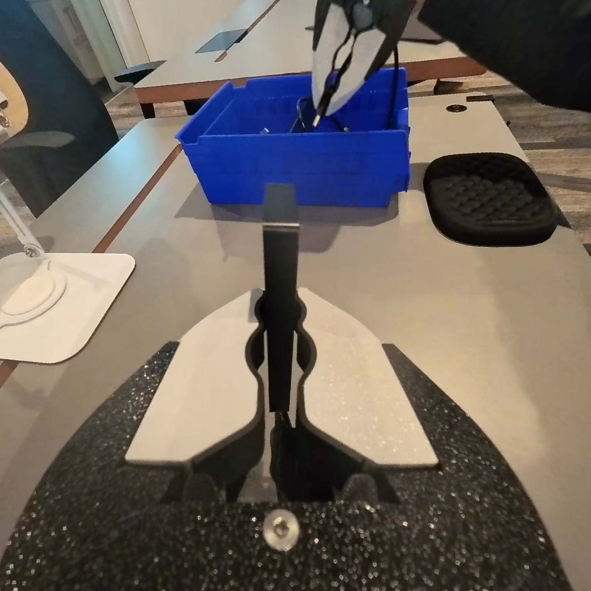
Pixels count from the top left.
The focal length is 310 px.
Q: Which is nearer to us in this shot, the surface at column 285, row 274 or the surface at column 505, row 167?
A: surface at column 285, row 274
Q: Which object lies further away from the lens, the surface at column 154, row 327 or the surface at column 259, row 221?
A: surface at column 259, row 221
Q: Is the surface at column 442, row 410 or is the surface at column 522, row 327 the farther one from the camera?
A: surface at column 522, row 327
Q: Camera distance of the surface at column 193, row 159? I need it in centimetres. Leave out the unit.
A: 42.0
Q: What's the spatial distance between the surface at column 442, row 410 and the surface at column 522, row 327? I need it in centimetres. Leave out the unit.
A: 27.5
